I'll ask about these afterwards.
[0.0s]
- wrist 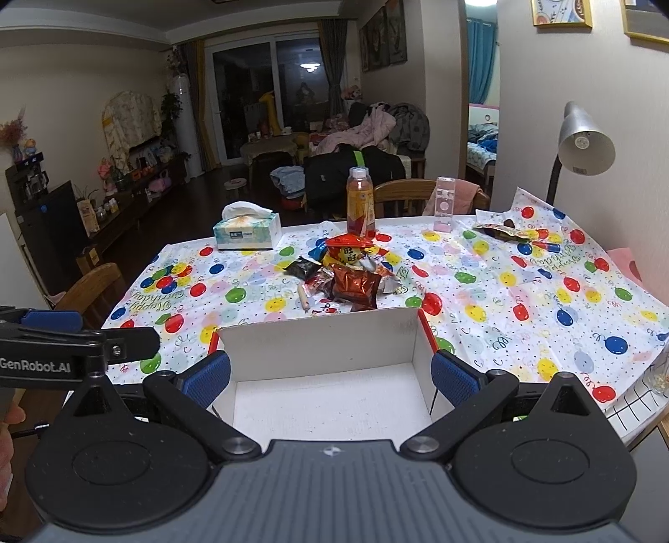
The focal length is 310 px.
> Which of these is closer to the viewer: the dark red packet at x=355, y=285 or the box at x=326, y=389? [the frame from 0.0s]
The box is nearer the lens.
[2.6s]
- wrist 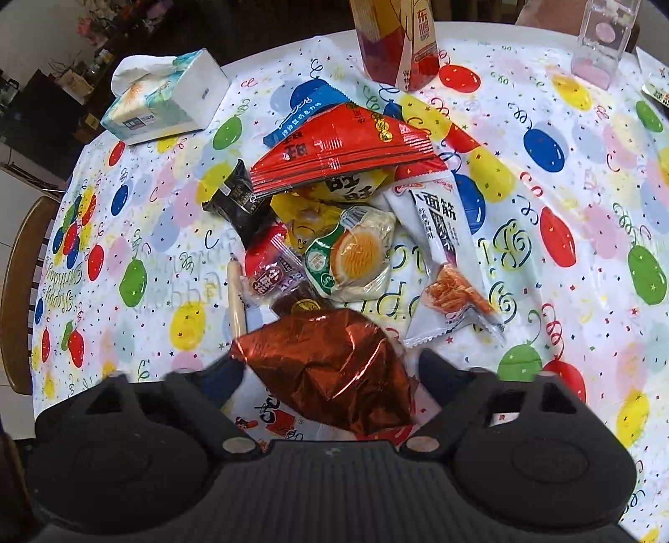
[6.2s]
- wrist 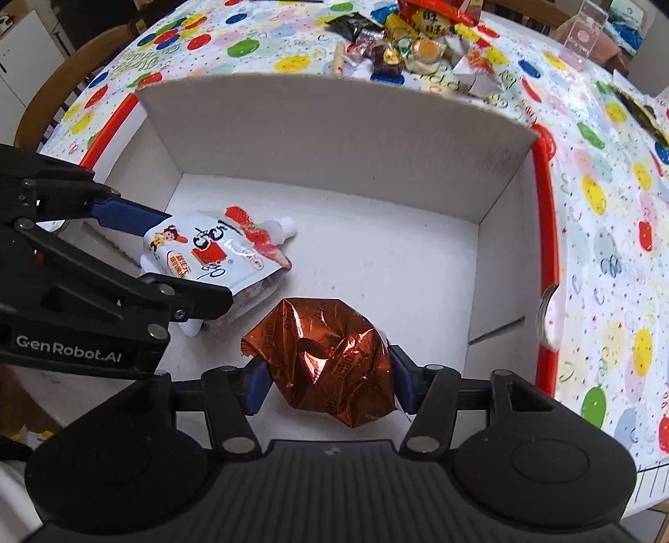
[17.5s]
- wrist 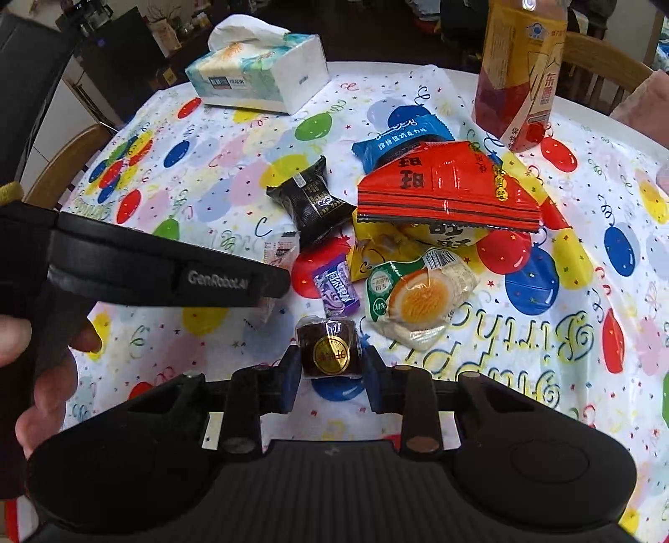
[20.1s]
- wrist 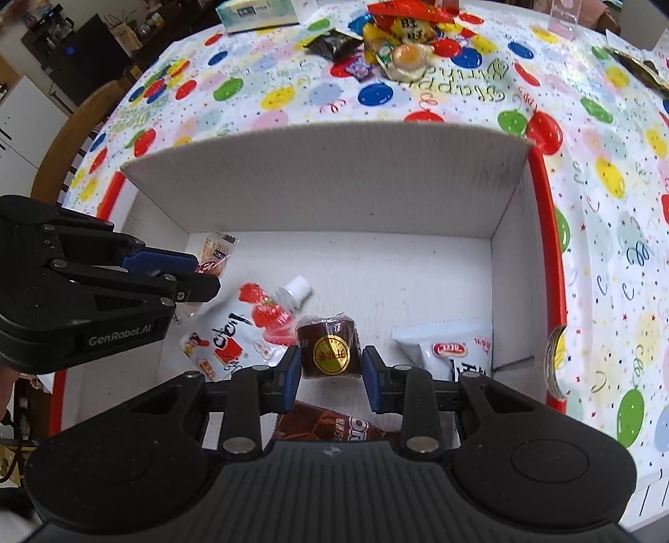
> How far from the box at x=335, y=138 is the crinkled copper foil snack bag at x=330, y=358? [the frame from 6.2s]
Close to 141 mm.
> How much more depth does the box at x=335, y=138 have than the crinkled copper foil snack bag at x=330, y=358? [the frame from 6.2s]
Just about 64 mm.
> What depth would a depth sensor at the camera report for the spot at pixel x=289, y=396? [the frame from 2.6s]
About 127 mm from the camera.
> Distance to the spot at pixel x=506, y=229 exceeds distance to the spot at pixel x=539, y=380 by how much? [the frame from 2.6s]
The spot at pixel x=506, y=229 is farther by 111 mm.
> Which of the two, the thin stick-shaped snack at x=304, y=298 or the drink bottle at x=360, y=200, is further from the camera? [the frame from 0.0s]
The drink bottle is further.
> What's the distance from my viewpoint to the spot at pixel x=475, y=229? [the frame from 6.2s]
It's about 231 mm away.
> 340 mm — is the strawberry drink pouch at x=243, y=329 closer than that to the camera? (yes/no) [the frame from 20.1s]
yes
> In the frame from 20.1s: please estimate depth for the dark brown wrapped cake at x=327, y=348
The camera is 140 mm from the dark brown wrapped cake at x=327, y=348.
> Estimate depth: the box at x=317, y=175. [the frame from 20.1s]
The depth is 185 mm.
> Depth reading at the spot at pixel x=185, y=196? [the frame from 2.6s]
292 mm from the camera.
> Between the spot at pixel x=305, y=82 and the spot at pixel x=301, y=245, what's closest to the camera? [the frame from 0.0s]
The spot at pixel x=301, y=245 is the nearer one.
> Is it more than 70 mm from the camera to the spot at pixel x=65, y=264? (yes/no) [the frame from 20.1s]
yes
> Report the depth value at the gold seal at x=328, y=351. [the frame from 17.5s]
The gold seal at x=328, y=351 sits about 139 mm away.
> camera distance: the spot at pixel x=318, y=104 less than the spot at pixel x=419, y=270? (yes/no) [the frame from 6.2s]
yes
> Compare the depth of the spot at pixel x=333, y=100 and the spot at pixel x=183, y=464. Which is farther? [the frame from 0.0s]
The spot at pixel x=333, y=100 is deeper.
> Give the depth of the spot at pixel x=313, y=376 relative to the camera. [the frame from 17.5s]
It's roughly 143 mm from the lens.
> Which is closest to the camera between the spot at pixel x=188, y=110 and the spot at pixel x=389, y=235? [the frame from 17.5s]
I'd say the spot at pixel x=389, y=235.
